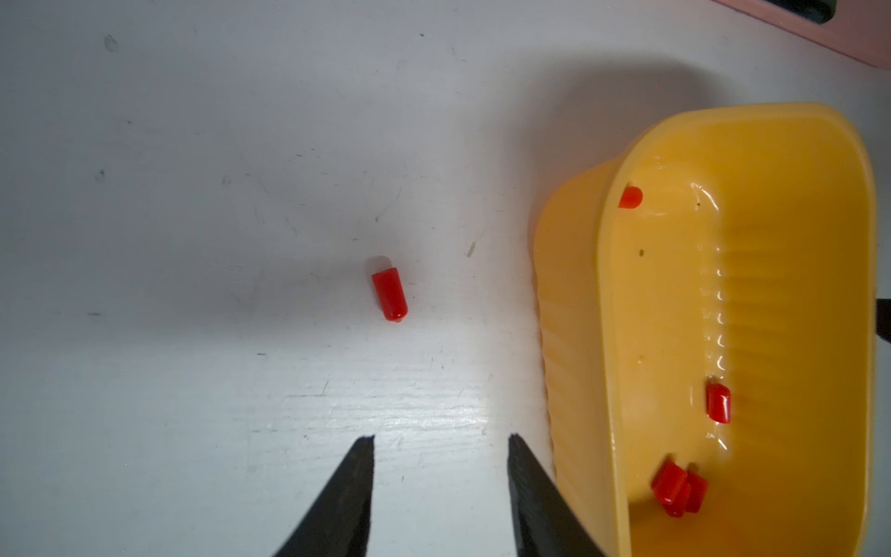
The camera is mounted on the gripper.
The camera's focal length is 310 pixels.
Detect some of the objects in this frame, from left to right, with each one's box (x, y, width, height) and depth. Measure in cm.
- small red cylinder: [372, 267, 35, 55], 14.8 cm
- yellow plastic bin: [534, 104, 342, 453], 20.7 cm
- small red cylinder: [619, 185, 24, 24], 17.9 cm
- small red cylinder: [651, 460, 36, 45], 20.2 cm
- small red cylinder: [685, 472, 24, 41], 20.6 cm
- small red cylinder: [706, 383, 25, 41], 20.9 cm

